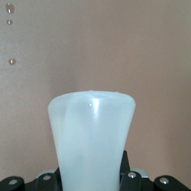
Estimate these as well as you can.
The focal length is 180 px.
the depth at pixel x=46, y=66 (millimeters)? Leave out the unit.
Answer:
332
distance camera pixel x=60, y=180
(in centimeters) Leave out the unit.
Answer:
11.9
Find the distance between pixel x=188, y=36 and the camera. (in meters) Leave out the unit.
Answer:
0.473
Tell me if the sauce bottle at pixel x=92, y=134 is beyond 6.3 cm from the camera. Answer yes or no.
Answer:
yes
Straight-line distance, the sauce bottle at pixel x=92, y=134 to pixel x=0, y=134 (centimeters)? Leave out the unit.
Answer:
23.0
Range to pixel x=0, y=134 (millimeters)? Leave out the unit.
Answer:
292
